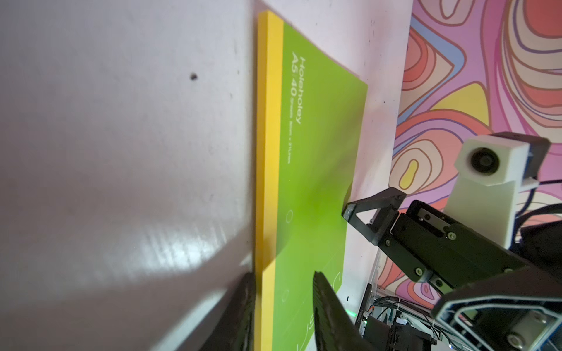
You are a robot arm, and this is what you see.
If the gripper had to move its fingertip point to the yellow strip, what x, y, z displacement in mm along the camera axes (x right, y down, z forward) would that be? [-4, -101, -25]
